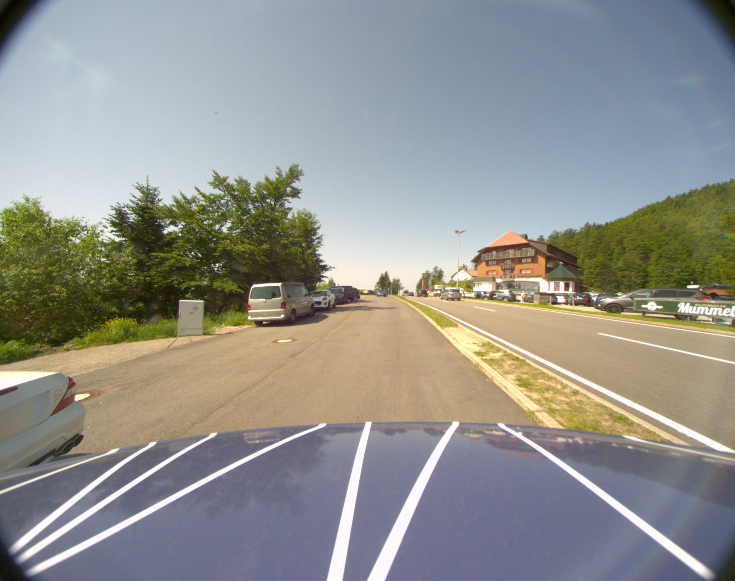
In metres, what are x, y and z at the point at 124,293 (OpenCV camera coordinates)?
(-11.95, 0.00, 12.60)

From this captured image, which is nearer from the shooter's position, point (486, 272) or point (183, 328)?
point (183, 328)

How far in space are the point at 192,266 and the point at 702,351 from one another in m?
19.5

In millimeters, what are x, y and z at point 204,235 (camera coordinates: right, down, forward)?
(-9962, -3515, 15683)

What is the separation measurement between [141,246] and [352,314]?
40.0ft

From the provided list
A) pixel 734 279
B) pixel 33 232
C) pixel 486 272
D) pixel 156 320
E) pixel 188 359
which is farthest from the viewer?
pixel 486 272

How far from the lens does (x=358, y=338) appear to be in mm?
8831

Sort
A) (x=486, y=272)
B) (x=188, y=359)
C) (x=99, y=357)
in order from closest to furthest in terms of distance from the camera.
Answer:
(x=188, y=359) < (x=99, y=357) < (x=486, y=272)

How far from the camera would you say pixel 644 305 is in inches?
455

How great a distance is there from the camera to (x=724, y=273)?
136 feet

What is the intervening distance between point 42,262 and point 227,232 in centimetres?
716

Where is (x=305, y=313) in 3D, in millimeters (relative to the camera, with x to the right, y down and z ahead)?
(-3414, 1105, 13918)

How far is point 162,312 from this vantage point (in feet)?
52.9

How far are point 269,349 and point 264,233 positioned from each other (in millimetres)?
11290

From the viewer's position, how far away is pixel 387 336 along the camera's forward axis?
9162 mm

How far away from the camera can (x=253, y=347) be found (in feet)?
26.0

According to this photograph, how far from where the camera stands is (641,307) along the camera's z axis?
38.3 ft

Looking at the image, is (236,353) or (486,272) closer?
(236,353)

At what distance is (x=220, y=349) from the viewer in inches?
312

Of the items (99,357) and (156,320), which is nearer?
(99,357)

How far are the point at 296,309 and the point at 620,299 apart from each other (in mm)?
18259

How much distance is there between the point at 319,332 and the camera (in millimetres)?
10160

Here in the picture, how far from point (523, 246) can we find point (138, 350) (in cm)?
8099
